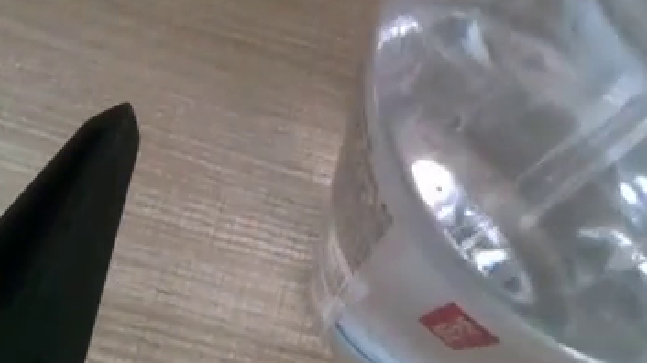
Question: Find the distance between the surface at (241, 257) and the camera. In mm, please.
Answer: 227

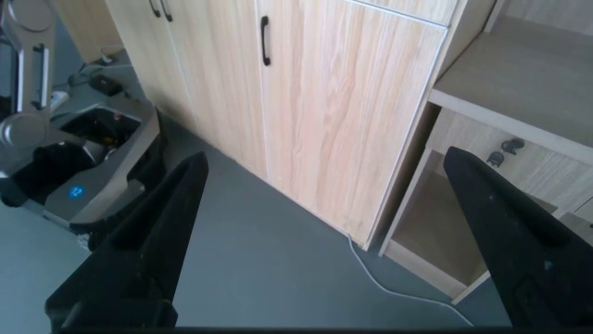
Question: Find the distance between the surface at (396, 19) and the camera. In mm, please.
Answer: 527

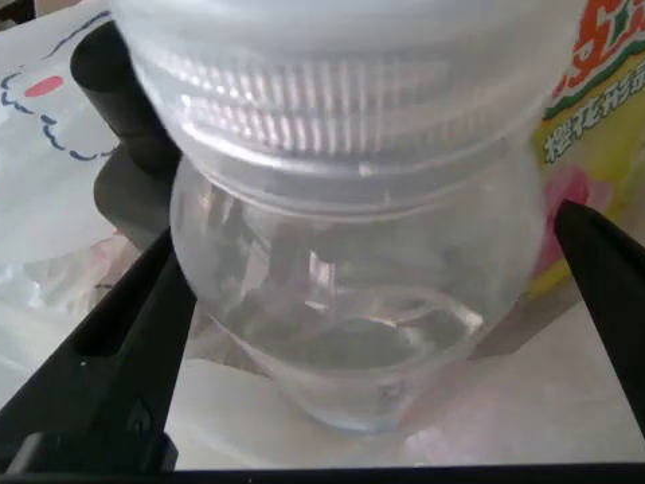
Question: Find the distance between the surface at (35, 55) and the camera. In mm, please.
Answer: 174

